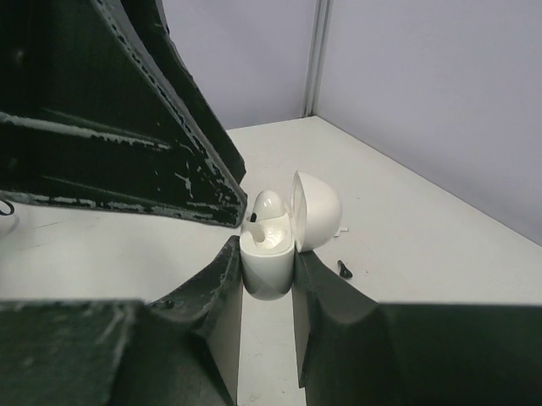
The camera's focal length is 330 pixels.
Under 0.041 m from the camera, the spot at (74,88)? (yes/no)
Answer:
No
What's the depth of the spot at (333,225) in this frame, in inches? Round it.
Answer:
About 5 in.
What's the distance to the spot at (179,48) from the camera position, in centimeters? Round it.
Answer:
It's 69 cm away.
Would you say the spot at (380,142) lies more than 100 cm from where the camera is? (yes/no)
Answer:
No
